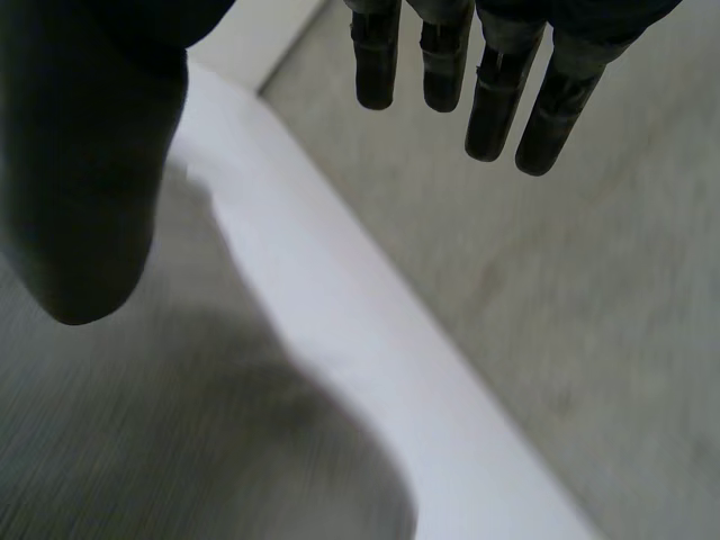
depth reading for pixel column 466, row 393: 565 millimeters.
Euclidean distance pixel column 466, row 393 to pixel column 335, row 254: 245 millimeters.
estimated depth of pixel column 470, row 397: 562 millimeters.
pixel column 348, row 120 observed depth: 784 millimeters.
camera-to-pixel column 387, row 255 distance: 716 millimeters.
